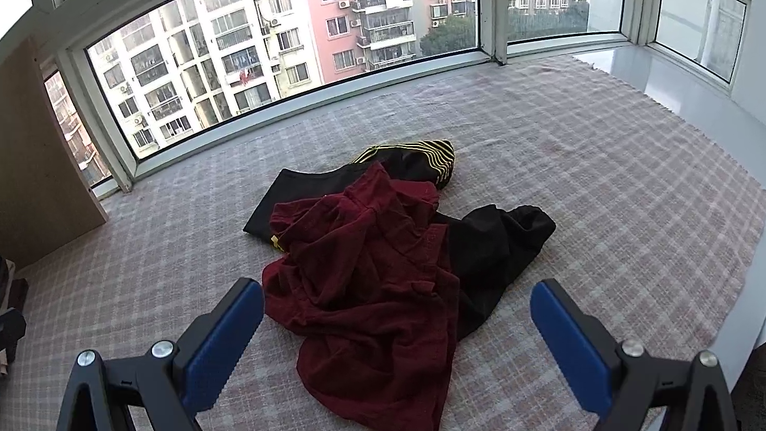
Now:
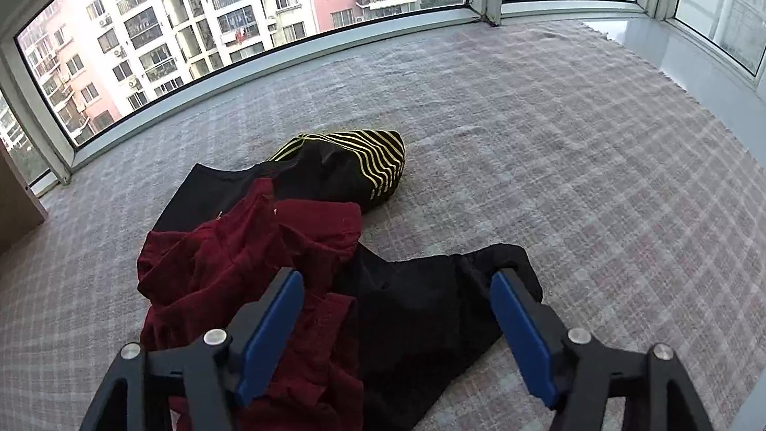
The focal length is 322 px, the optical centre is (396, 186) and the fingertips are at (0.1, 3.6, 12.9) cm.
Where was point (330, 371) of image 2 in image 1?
[437, 271]
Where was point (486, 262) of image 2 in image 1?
[518, 214]
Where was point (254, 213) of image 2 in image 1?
[377, 180]
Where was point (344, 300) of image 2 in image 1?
[442, 227]
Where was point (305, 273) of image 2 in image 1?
[412, 216]
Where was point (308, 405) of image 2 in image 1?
[426, 293]
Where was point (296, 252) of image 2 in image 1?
[406, 204]
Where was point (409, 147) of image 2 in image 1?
[453, 154]
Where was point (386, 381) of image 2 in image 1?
[466, 284]
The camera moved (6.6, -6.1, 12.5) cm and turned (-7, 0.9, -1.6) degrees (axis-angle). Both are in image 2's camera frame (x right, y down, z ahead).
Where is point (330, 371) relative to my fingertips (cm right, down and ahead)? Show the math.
Same point in image 1: (437, 271)
Lens distortion: too large to triangulate
Depth by eye ≈ 15.2 cm
Right of the camera ≈ -3.6 cm
Down from the camera ≈ 10.1 cm
Offset = (right, down, depth) − fingertips = (-3.6, 10.1, 15.2) − (0.1, 3.6, 12.9) = (-3.7, 6.5, 2.3) cm
Would closing now pinch that exact spot? no
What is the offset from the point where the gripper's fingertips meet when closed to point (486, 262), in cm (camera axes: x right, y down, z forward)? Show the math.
Same point in image 1: (518, 214)
Lens distortion: small
With the camera's turn undone = (518, 214) rotated by (7, -0.9, 1.6) degrees = (512, 178)
Shift in y = 178 − 262 = -84 px
Pixels from centre = 178 − 186 = -8 px
Depth = (focal length × move down − pixels from centre × move ahead) ÷ shift = (322 × (-6.1) − (-8) × 12.5) ÷ (-84) = (-1964.2 − (-100)) ÷ (-84) = -1864.2 ÷ (-84) = 22.2 cm
Right of the camera ≈ 6.5 cm
Down from the camera ≈ 5.4 cm
Offset = (right, down, depth) − fingertips = (6.5, 5.4, 22.2) − (0.1, 3.6, 12.9) = (6.4, 1.8, 9.3) cm
Would closing now pinch that exact spot? no
